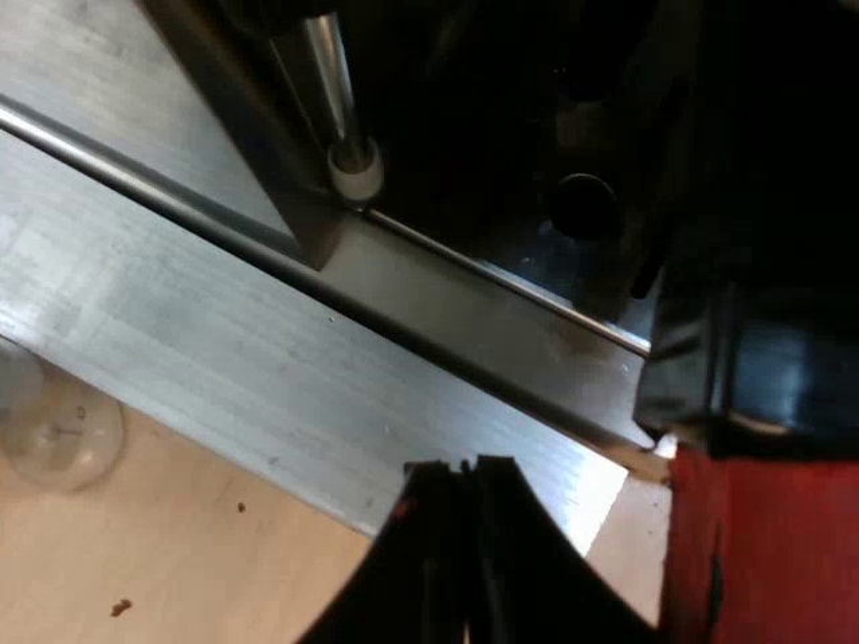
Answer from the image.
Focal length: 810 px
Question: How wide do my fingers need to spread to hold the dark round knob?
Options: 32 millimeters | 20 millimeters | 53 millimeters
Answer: 20 millimeters

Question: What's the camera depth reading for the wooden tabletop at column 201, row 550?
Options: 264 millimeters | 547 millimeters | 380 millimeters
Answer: 264 millimeters

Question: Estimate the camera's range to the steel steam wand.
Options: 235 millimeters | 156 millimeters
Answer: 156 millimeters

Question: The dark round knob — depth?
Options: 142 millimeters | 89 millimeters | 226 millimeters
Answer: 226 millimeters

